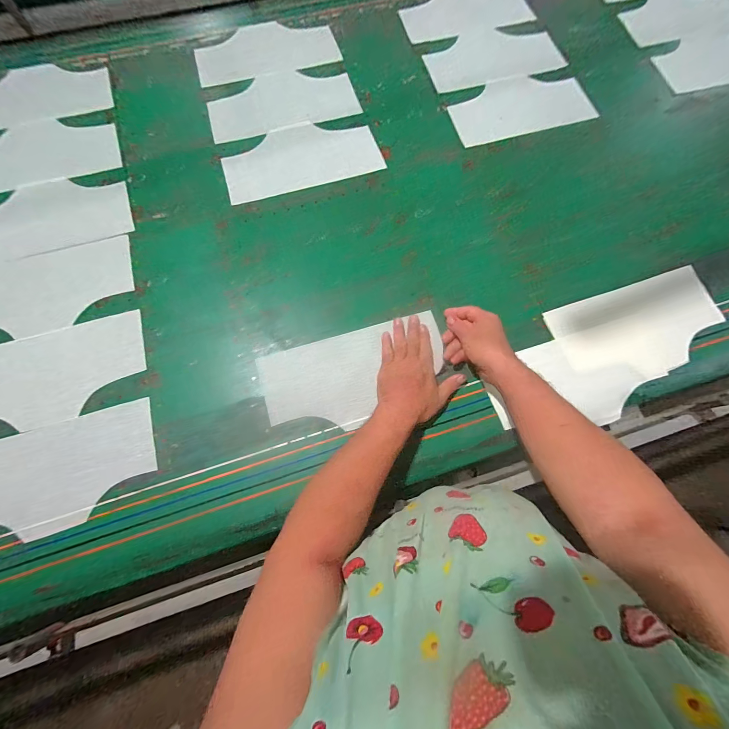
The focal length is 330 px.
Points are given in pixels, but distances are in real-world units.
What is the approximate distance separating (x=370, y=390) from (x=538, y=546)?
13.00 inches

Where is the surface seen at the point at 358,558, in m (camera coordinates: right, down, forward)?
(-0.007, 0.218, 0.369)

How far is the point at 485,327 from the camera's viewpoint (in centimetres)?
53.2

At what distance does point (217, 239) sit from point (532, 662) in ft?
2.47

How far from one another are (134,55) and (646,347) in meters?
1.33

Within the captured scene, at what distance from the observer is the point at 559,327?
2.017 feet

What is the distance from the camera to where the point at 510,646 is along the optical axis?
0.748 feet

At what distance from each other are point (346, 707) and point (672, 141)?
125.9 cm

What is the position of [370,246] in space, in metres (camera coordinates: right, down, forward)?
(0.013, -0.237, 0.659)

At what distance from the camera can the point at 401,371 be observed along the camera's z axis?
1.767 ft

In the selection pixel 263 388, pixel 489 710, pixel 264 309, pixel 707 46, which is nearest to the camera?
pixel 489 710

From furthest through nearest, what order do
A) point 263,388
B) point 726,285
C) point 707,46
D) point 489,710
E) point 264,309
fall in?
point 707,46 → point 726,285 → point 264,309 → point 263,388 → point 489,710

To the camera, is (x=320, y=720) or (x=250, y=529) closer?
(x=320, y=720)

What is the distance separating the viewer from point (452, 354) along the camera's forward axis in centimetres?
55.8

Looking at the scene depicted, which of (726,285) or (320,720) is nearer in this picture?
(320,720)

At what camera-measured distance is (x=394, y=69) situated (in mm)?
792

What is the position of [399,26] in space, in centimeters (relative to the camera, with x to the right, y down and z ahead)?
(8.9, -86.7, 83.7)

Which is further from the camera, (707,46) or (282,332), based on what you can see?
(707,46)

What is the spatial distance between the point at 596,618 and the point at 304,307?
1.847 feet

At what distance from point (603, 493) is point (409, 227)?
558 millimetres

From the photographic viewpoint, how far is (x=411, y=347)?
579 mm

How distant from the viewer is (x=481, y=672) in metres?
0.21

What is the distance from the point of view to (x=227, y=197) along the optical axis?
0.68 meters
